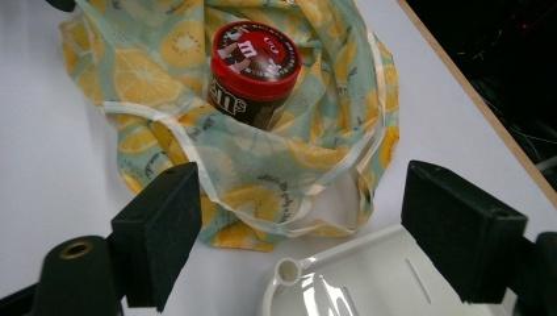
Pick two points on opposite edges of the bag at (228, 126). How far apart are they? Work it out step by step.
Actual size ≈ 23.9 cm
Edge pixels: (114, 126), (398, 126)
Apparent size = 398 − 114 = 284 px
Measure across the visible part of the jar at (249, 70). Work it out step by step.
Actual size ≈ 5.8 cm
Edge pixels: (212, 55), (292, 89)
Apparent size = √((292 − 212)² + (89 − 55)²) = 87 px
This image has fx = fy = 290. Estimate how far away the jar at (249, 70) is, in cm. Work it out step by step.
Depth = focal length × actual size ÷ apparent size = 290 × 5.8 ÷ 87 = 19.3 cm
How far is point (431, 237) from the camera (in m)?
0.083
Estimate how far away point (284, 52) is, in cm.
20.6
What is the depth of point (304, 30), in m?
0.308
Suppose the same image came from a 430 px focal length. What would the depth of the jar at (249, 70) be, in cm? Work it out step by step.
Depth = focal length × actual size ÷ apparent size = 430 × 5.8 ÷ 87 = 28.7 cm
